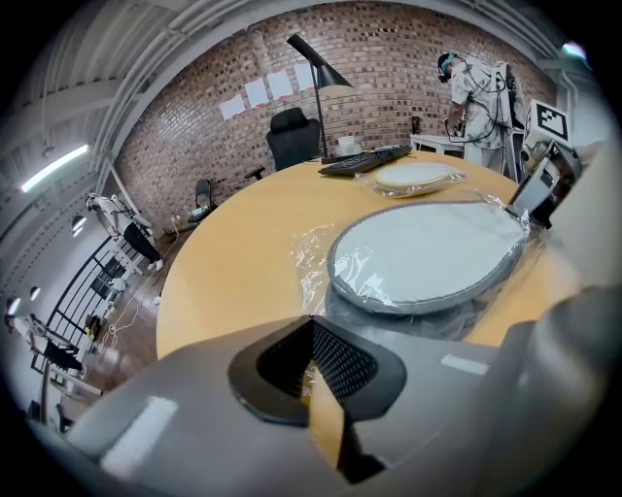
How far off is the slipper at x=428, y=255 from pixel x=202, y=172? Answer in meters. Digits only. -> 2.585
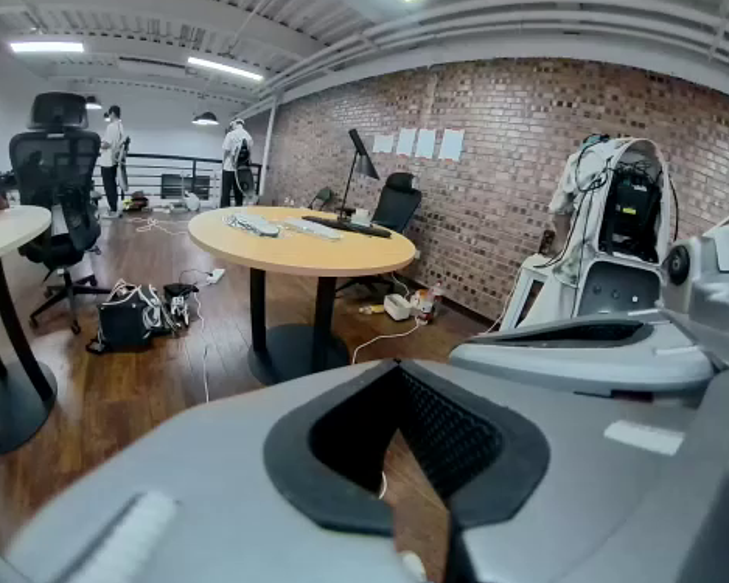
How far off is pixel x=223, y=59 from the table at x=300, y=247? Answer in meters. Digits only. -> 4.135
